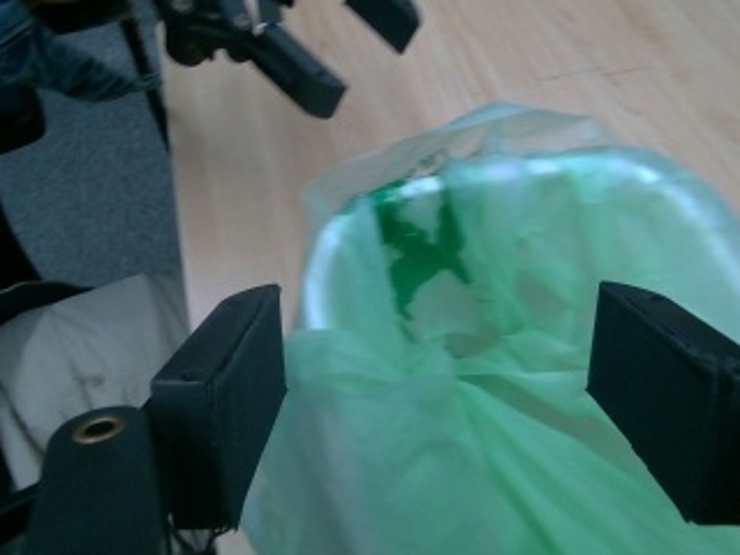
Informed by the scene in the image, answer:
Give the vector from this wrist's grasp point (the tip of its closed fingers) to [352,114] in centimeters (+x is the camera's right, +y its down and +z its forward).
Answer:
(-2.7, -12.9, 26.8)

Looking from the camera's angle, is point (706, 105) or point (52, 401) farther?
point (706, 105)

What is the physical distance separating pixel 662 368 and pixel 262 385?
0.06 m

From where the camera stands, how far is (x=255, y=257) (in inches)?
12.71

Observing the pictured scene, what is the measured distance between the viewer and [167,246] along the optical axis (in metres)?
1.06

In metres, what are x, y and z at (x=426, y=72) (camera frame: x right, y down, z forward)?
(0.046, -0.164, 0.401)

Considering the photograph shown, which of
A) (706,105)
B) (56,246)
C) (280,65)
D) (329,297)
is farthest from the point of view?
(56,246)

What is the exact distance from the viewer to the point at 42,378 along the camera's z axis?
0.35m

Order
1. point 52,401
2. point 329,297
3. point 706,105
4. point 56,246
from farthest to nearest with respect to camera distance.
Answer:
point 56,246, point 706,105, point 52,401, point 329,297

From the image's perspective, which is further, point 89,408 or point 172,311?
point 172,311

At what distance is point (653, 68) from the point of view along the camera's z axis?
0.41 metres

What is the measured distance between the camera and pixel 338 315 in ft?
0.46

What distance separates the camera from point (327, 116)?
0.21 m

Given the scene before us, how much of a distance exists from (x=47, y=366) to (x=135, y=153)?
3.093 ft

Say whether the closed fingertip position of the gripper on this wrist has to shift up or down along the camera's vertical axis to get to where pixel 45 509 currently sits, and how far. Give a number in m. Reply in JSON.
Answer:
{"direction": "down", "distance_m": 0.017}

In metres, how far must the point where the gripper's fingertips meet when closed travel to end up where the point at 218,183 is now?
0.28

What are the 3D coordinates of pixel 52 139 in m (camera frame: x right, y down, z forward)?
(-0.739, -0.321, 1.197)

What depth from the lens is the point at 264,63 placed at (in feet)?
0.67

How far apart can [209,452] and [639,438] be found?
0.224ft

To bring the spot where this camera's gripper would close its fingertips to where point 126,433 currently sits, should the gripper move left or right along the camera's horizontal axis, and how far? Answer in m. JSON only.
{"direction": "left", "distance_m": 0.044}

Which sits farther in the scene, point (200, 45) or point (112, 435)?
point (200, 45)

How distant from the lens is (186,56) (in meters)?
0.21

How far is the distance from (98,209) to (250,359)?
118.0cm

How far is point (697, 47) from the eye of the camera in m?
0.42

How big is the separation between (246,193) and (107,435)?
0.977 ft

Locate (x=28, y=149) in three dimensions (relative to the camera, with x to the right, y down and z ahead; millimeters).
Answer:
(-784, -296, 1186)

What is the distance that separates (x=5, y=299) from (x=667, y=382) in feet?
1.37
